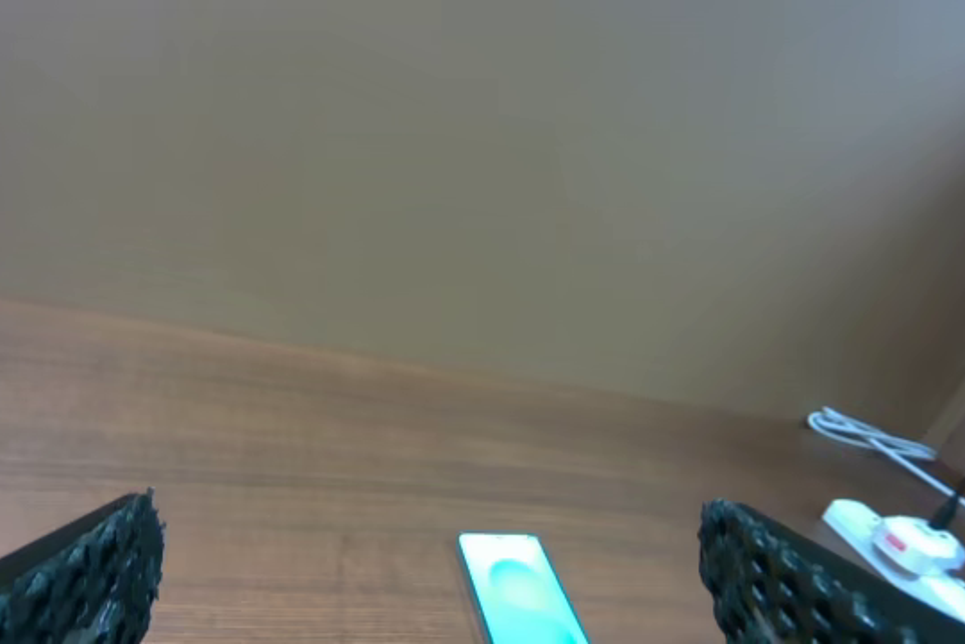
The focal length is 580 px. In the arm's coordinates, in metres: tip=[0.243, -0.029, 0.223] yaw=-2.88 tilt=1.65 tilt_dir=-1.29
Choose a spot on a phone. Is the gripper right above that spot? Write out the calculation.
Phone: pixel (522, 600)
Going straight down, the gripper lands: below the picture
Error right in the picture ≈ 0.120 m
Error up in the picture ≈ 0.221 m
Picture right, in the arm's axes = (cos(yaw), sin(yaw)) = (cos(-2.88), sin(-2.88)) = (-0.966, -0.259)
Picture up, in the arm's axes = (-sin(yaw), cos(yaw)) = (0.259, -0.966)
Move = error right * picture right + error up * picture up = 0.120 * (-0.966, -0.259) + 0.221 * (0.259, -0.966) = (-0.059, -0.245) m
Target = tip + move = (0.243, -0.029) + (-0.059, -0.245) = (0.184, -0.274) m
Distance to move = sqrt((-0.059)^2 + (-0.245)^2) = 0.252 m
Lined up (within 0.02 m)? 0.252 >= 0.02, so no
